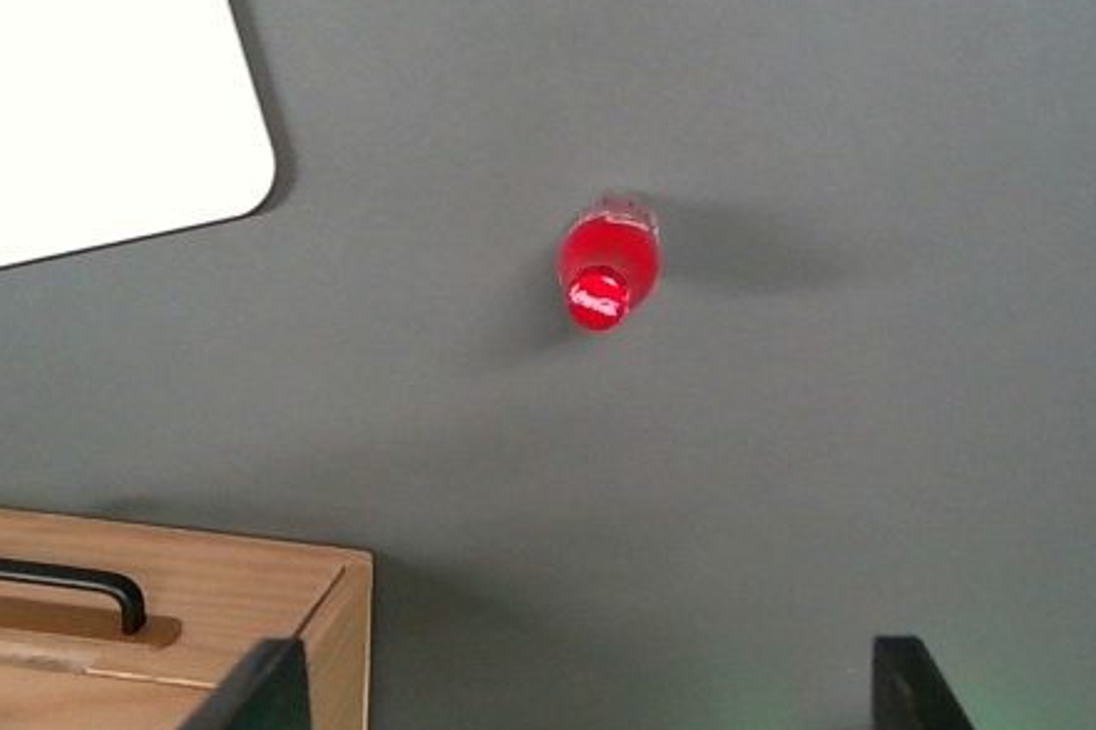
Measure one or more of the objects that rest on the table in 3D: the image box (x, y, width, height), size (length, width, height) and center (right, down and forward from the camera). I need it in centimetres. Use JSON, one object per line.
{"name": "red bottle", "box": [559, 196, 100, 134], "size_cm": [4.7, 4.0, 17.9], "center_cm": [3.5, -6.4, 50.7]}

